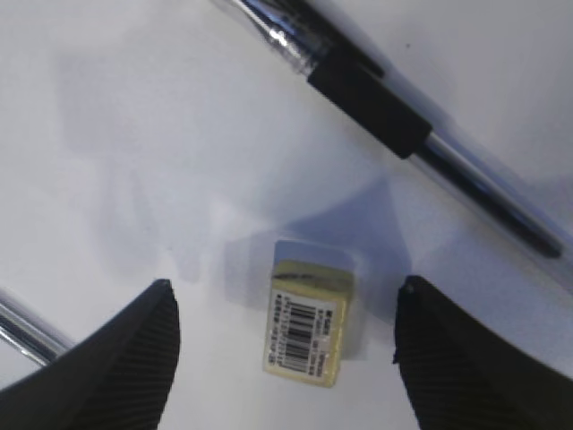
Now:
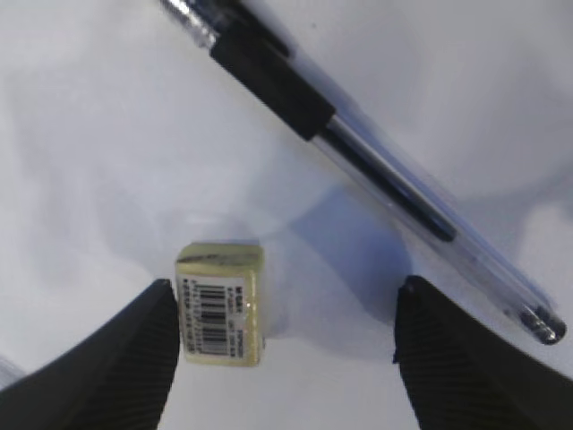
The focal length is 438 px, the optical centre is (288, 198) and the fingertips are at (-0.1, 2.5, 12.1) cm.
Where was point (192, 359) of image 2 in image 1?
[270, 370]
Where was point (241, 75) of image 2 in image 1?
[338, 100]
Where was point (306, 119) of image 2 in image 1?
[403, 137]
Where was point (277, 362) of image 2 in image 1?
[349, 383]
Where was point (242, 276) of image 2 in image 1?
[335, 302]
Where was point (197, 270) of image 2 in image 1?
[292, 288]
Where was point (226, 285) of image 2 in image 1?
[317, 307]
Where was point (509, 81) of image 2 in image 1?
out of view
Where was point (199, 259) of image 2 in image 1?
[294, 277]
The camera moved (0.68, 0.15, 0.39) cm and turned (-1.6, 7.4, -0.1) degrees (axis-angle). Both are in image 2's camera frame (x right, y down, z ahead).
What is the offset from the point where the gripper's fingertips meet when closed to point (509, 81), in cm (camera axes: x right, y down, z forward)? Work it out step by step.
Same point in image 1: out of view, so can't triangulate
Estimated depth ~ 10.2 cm
Right of the camera = (x - centre x) * depth / focal length = (509 - 288) * 10.2 / 438 = 5.1 cm
Down from the camera = (y - centre y) * depth / focal length = (81 - 198) * 10.2 / 438 = -2.7 cm
Offset = (right, down, depth) - fingertips = (5.1, -2.7, 10.2) - (-0.1, 2.5, 12.1) = (5.2, -5.2, -1.9) cm
Would the fingertips close on that exact spot? no
